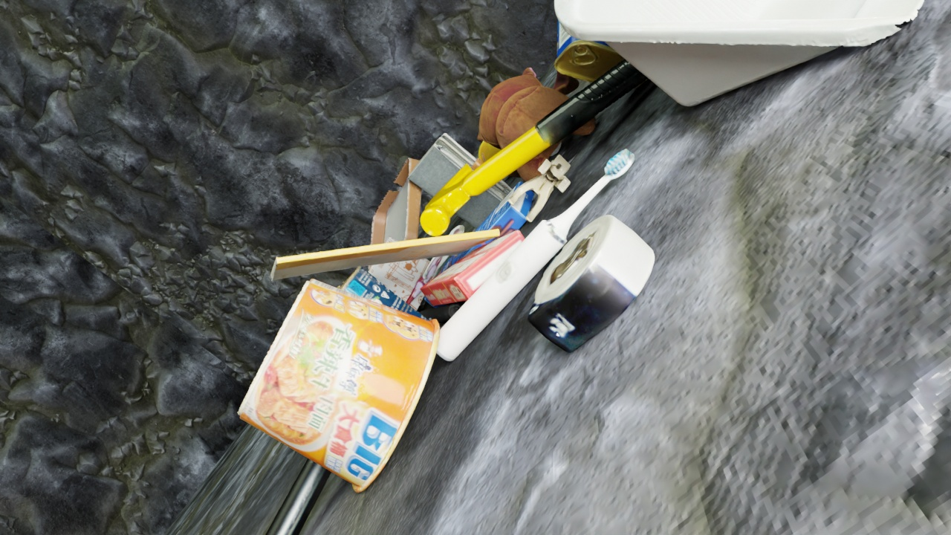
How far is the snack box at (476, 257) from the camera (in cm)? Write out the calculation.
Endpoints: (534, 195), (431, 305)
Physical span ≈ 17.4 cm
Span in pixels = √((534 − 431)² + (305 − 195)²) = 151 px
Focal length ≈ 680 px
Distance = focal length × physical span / span in pixels = 680 × 17.4 / 151 = 78.4 cm
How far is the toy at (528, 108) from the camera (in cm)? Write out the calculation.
Endpoints: (494, 149), (577, 84)
Physical span ≈ 13.1 cm
Span in pixels = √((577 − 494)² + (149 − 84)²) = 105 px
Distance = focal length × physical span / span in pixels = 680 × 13.1 / 105 = 84.8 cm
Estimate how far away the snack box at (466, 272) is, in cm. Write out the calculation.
Endpoints: (430, 303), (523, 236)
Physical span ≈ 11.2 cm
Span in pixels = √((523 − 430)² + (303 − 236)²) = 115 px
Distance = focal length × physical span / span in pixels = 680 × 11.2 / 115 = 66.2 cm
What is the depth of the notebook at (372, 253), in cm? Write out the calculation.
Endpoints: (271, 269), (496, 237)
Physical span ≈ 22.5 cm
Span in pixels = √((496 − 271)² + (269 − 237)²) = 227 px
Distance = focal length × physical span / span in pixels = 680 × 22.5 / 227 = 67.4 cm
